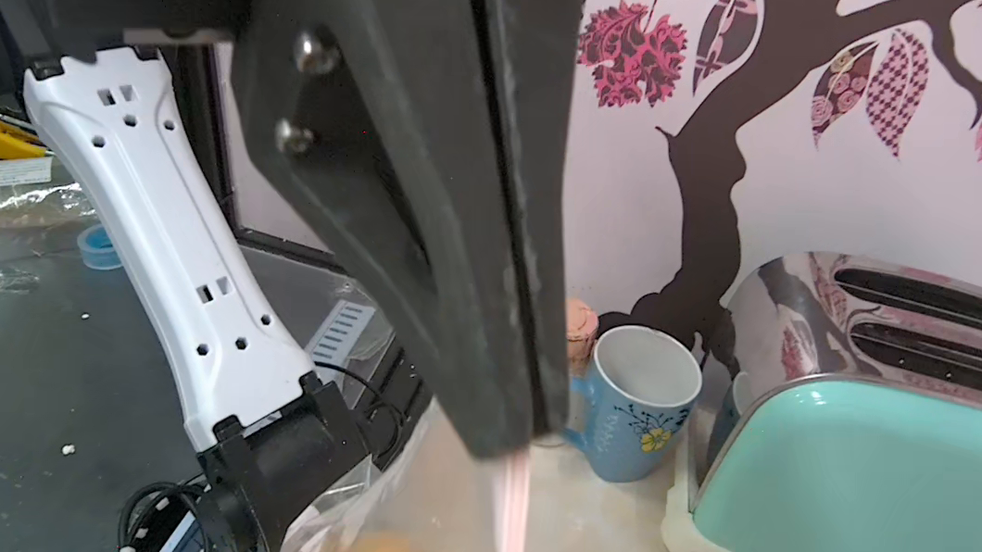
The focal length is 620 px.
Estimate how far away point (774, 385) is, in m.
0.382
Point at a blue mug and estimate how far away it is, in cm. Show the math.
Location: (648, 360)
Endpoints: (590, 465), (668, 335)
Span in the image = sqrt((668 - 590)**2 + (465 - 335)**2) = 152 px
True span ~ 11.4 cm
Depth = focal length * true span / span in the image = 620 * 11.4 / 152 = 46.5 cm
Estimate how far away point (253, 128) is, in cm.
11.6
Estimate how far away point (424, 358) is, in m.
0.103
